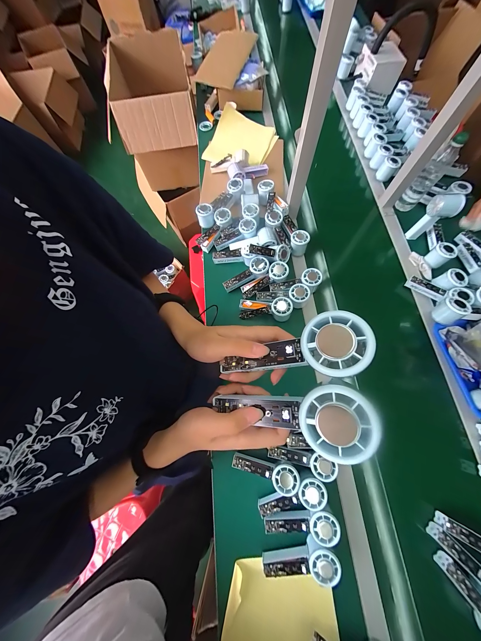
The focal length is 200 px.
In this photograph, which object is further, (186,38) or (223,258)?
(186,38)

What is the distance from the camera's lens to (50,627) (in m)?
0.380

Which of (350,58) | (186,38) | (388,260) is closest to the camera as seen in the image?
(388,260)

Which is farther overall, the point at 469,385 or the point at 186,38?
the point at 186,38

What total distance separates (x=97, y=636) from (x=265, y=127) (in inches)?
58.46

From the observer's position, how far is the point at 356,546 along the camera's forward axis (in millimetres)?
471

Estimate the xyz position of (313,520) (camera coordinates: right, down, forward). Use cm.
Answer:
(15.1, 41.2, 42.2)

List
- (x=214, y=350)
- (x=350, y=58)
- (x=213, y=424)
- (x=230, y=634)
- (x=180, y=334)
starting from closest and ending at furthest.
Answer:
(x=213, y=424)
(x=214, y=350)
(x=180, y=334)
(x=230, y=634)
(x=350, y=58)

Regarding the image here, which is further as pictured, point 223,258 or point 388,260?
point 388,260

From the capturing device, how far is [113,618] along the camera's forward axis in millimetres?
372

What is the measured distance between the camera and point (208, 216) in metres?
0.690

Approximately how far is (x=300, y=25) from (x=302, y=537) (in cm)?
229.2

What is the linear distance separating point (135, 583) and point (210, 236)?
890 mm

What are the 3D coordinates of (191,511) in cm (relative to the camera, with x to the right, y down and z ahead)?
(-16.6, 64.8, 69.5)

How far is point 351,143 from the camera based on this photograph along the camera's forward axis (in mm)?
892

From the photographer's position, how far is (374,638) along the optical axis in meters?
0.400

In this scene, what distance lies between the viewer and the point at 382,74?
2.754ft

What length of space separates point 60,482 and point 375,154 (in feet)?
3.787

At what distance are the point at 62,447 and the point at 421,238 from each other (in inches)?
38.52

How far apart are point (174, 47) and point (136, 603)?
191.2 centimetres

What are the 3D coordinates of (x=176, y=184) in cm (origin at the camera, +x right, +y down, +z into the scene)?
(-37.4, -79.1, 118.7)

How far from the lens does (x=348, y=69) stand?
929 mm

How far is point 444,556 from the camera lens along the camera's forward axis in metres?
0.422
